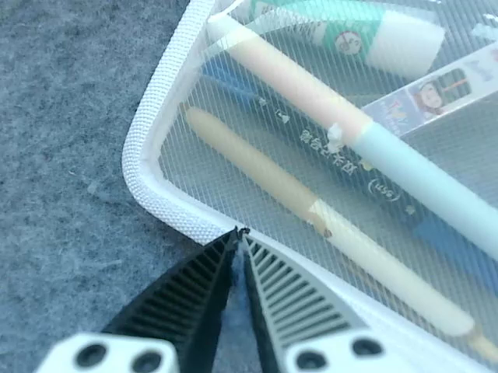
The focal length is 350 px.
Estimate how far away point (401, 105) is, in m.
0.125
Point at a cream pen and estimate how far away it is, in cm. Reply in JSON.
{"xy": [429, 303], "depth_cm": 12.5}
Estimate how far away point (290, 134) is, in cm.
14.0
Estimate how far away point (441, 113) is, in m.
0.122
